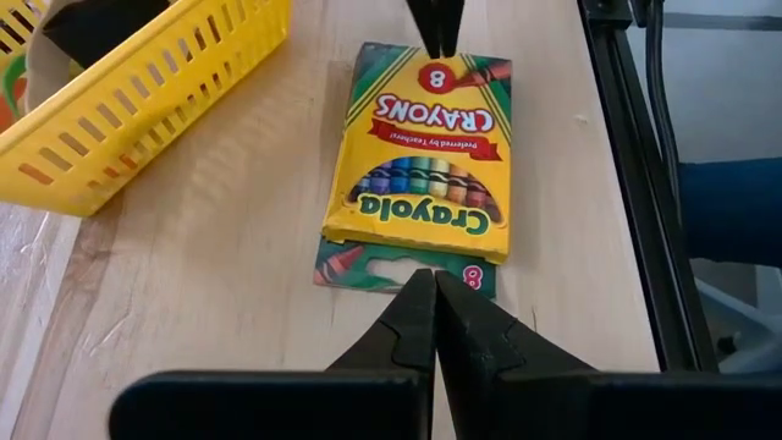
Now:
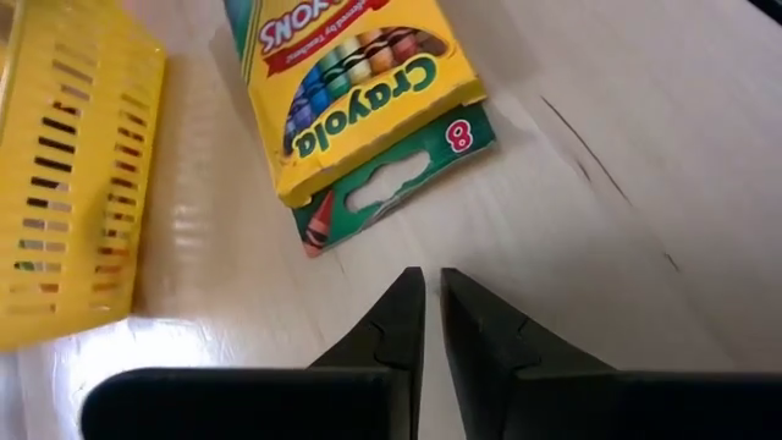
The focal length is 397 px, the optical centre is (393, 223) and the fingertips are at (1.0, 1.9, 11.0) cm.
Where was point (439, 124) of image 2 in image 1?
[464, 259]
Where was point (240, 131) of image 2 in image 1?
[310, 148]
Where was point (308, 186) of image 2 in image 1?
[351, 234]
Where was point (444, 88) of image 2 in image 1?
[485, 245]
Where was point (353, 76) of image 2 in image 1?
[432, 188]
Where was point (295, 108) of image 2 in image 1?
[376, 173]
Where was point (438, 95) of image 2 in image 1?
[479, 246]
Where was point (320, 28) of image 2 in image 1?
[427, 135]
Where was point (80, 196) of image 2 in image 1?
[147, 107]
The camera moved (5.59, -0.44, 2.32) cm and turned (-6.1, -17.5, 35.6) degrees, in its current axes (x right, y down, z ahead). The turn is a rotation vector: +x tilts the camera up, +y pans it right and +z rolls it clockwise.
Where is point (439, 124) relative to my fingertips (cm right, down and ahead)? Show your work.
Same point in image 1: (464, 259)
Lens distortion: small
With the camera's turn undone = (464, 259) rotated by (6.1, 17.5, -35.6) degrees = (588, 128)
Disparity in x = 588 - 439 = 149 px
Pixels from centre = 588 - 393 = 195 px
Depth = (focal length * move right - pixels from centre * move ahead) / disparity = (397 * 5.59 - 195 * 2.32) / 149 = (2219.23 - 452.4) / 149 = 1766.83 / 149 = 11.9 cm
Right of the camera = (x - centre x) * depth / focal length = (439 - 393) * 11.9 / 397 = 1.4 cm
Down from the camera = (y - centre y) * depth / focal length = (124 - 223) * 11.9 / 397 = -3.0 cm
Offset = (right, down, depth) - fingertips = (1.4, -3.0, 11.9) - (1.0, 1.9, 11.0) = (0.4, -4.9, 0.9) cm
Would the fingertips close on that exact spot? no
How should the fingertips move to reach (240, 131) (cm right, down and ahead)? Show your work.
Same point in image 1: (310, 148)
Lens distortion: small
With the camera's turn undone = (310, 148) rotated by (6.1, 17.5, -35.6) degrees = (384, 135)
Disparity in x = 384 - 240 = 144 px
Pixels from centre = 384 - 393 = -9 px
Depth = (focal length * move right - pixels from centre * move ahead) / disparity = (397 * 5.59 - (-9) * 2.32) / 144 = (2219.23 - (-20.88)) / 144 = 2240.11 / 144 = 15.6 cm
Right of the camera = (x - centre x) * depth / focal length = (240 - 393) * 15.6 / 397 = -6.0 cm
Down from the camera = (y - centre y) * depth / focal length = (131 - 223) * 15.6 / 397 = -3.6 cm
Offset = (right, down, depth) - fingertips = (-6.0, -3.6, 15.6) - (1.0, 1.9, 11.0) = (-7.0, -5.5, 4.6) cm
Would the fingertips close on that exact spot? no
